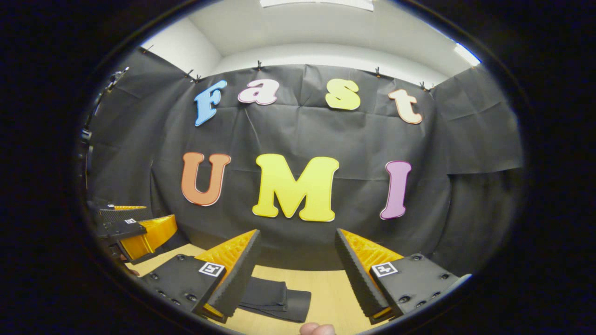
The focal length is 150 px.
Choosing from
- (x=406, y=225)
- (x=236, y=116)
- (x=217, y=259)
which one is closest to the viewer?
(x=217, y=259)

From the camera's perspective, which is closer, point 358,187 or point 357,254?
point 357,254

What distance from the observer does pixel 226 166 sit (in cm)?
66.8

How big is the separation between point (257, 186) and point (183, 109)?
812mm

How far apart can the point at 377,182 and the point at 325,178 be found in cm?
23.9

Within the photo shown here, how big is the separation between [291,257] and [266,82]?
1.101 meters

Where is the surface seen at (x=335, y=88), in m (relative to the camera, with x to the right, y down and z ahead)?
(0.207, -0.543, 0.718)

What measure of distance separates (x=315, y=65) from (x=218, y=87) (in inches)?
26.77

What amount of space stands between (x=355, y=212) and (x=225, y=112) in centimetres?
90.1

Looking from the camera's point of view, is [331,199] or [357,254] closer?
[357,254]

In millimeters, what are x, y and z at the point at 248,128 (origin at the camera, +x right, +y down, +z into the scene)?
(-256, -247, 696)

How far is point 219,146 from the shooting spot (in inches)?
27.36

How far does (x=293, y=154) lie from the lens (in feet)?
2.117

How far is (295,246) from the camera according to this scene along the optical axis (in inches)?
22.50

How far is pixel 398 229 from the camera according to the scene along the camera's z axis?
55.0 centimetres

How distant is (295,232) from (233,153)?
50.6 cm

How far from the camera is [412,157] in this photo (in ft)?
1.996

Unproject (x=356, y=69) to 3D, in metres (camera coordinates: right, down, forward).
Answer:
(0.404, -0.806, 0.747)

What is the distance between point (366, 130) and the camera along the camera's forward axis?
66.1 cm

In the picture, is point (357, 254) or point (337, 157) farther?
point (337, 157)

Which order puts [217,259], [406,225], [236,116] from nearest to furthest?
1. [217,259]
2. [406,225]
3. [236,116]

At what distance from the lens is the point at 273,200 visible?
2.008 feet

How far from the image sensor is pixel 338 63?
78.7 centimetres
